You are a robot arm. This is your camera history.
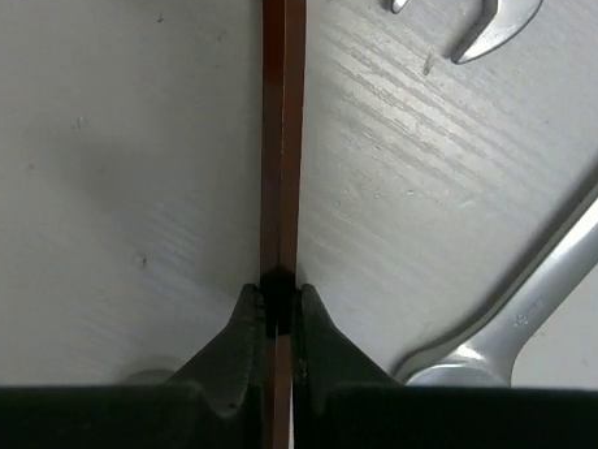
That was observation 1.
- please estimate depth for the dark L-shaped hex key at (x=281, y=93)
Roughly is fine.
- about 125 millimeters
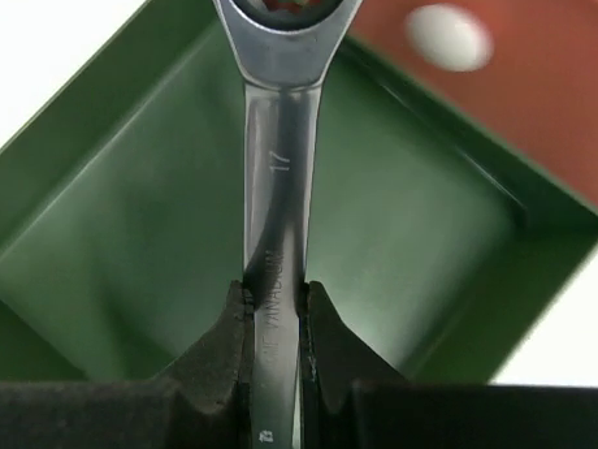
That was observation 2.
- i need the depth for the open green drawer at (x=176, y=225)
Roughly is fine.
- about 230 millimeters
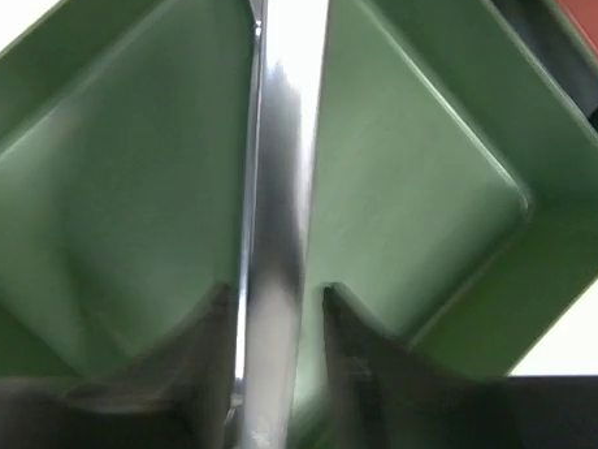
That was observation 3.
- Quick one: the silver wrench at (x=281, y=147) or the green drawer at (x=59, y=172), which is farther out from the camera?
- the green drawer
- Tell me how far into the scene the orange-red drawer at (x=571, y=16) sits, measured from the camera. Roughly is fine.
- about 139 millimeters
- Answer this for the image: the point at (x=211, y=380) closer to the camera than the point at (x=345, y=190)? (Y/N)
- Y
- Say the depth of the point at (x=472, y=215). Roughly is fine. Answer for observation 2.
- about 245 millimeters
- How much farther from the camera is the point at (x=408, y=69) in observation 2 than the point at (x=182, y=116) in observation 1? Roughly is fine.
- 38 millimeters
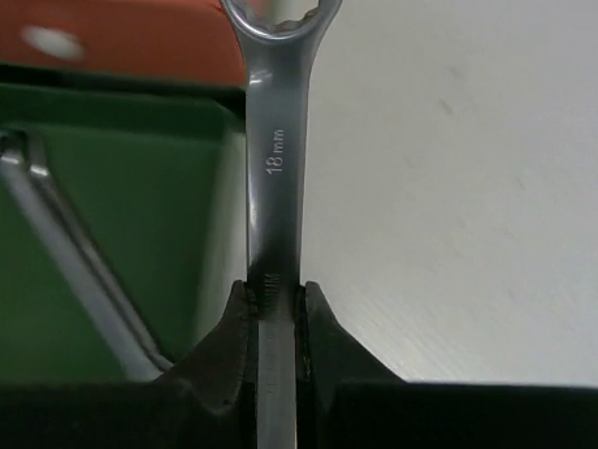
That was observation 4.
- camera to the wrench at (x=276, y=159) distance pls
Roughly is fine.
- about 122 millimeters
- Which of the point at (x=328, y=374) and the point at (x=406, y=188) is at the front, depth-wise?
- the point at (x=328, y=374)
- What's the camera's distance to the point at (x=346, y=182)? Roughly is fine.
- about 342 millimeters
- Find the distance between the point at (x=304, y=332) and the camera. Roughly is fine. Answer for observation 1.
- about 103 millimeters
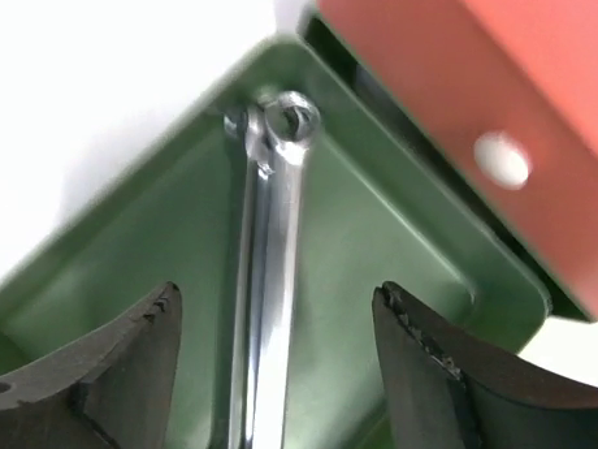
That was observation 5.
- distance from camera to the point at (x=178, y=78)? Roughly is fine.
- about 275 millimeters
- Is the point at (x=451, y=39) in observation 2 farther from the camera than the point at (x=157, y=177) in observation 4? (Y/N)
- N
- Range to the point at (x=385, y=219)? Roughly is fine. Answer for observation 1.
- about 143 millimeters
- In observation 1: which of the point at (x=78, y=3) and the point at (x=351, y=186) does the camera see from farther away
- the point at (x=351, y=186)
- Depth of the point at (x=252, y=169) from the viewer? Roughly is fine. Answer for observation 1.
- about 135 millimeters
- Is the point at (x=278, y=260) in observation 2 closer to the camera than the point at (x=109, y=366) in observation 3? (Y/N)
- Y
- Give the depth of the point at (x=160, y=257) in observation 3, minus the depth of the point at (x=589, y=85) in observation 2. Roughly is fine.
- 79 millimeters
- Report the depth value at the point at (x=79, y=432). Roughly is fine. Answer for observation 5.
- about 74 millimeters
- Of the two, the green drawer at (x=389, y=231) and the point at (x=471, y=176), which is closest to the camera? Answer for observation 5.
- the point at (x=471, y=176)
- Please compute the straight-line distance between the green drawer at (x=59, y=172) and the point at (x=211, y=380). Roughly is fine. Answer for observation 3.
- about 141 millimeters
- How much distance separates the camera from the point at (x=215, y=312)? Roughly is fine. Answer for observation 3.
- about 116 millimeters
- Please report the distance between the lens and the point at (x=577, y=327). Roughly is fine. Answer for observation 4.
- about 318 millimeters
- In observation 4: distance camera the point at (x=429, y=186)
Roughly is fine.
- about 340 millimeters
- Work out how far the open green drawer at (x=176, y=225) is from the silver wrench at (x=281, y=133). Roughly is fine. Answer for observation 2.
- about 132 millimeters
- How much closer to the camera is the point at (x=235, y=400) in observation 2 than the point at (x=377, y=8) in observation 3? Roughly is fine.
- 134 millimeters
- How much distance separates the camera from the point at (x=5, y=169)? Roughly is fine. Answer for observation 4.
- about 343 millimeters
